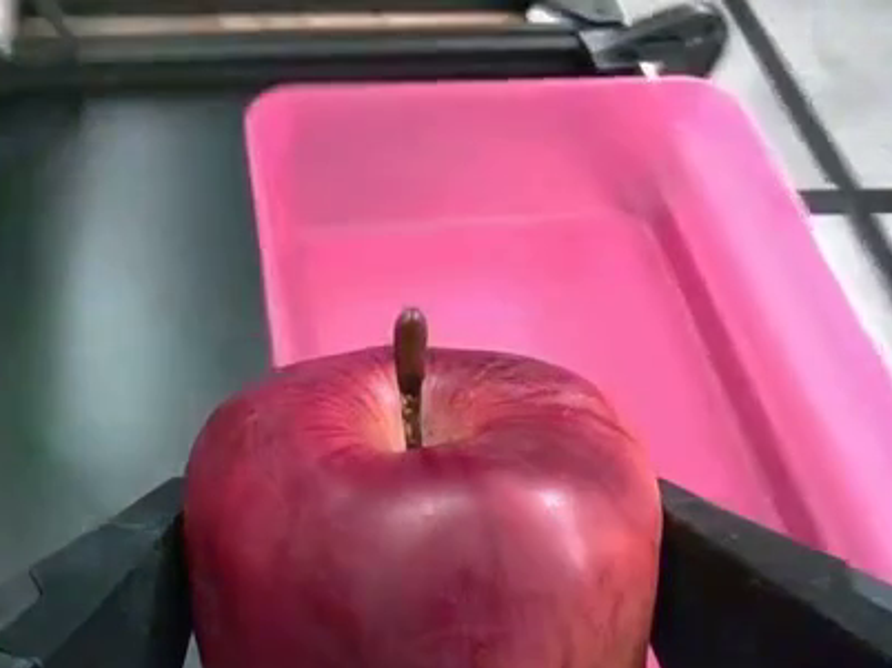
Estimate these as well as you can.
Where would the pink bin at 633,289 land, bottom or top, once the image is given a quarter-turn clockwise?
bottom

If I add a logo on one half, which half makes it overlap the part of the pink bin at 633,289, left or right?
right

